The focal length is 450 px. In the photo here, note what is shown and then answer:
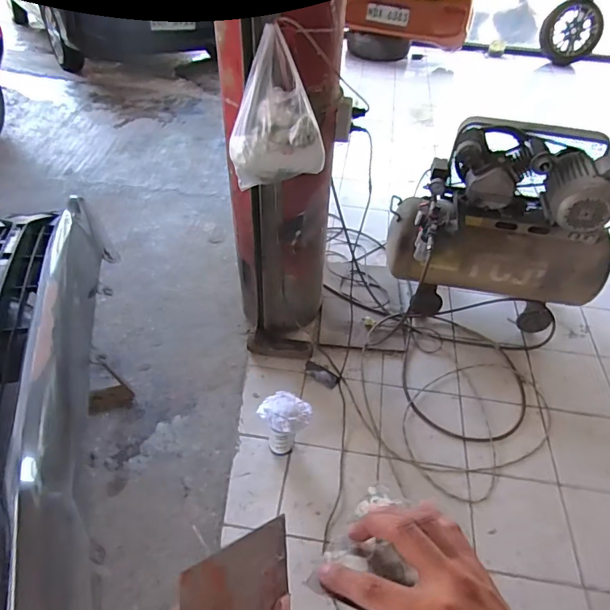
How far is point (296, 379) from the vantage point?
1825 mm

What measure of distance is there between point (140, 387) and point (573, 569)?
5.316ft

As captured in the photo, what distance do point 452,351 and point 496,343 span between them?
216 millimetres

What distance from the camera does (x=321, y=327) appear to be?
2.04m

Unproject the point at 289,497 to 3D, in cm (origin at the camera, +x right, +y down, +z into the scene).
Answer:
(-5.2, 64.6, 152.1)

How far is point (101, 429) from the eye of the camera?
5.534 ft

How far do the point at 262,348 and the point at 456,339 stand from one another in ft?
2.88

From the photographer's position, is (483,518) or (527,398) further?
(527,398)

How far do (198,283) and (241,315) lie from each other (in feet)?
1.08

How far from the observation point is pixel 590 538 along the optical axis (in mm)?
1459

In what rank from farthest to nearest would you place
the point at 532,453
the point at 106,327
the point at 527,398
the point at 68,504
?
the point at 106,327, the point at 527,398, the point at 532,453, the point at 68,504

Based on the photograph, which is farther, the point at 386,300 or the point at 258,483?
the point at 386,300

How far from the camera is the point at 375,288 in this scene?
2.22m

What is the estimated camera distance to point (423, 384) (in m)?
1.86

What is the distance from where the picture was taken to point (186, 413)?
1746 millimetres

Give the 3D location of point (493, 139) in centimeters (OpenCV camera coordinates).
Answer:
(82.8, -72.8, 199.9)

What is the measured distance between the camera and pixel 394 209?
2041 millimetres

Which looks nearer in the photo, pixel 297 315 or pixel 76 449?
pixel 76 449

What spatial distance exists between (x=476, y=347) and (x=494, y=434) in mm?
435

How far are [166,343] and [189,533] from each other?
848 mm

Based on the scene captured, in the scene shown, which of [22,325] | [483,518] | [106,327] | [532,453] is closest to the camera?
[22,325]

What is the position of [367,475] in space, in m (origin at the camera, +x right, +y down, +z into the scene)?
(0.216, 0.593, 1.577)

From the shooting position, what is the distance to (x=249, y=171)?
4.217 feet
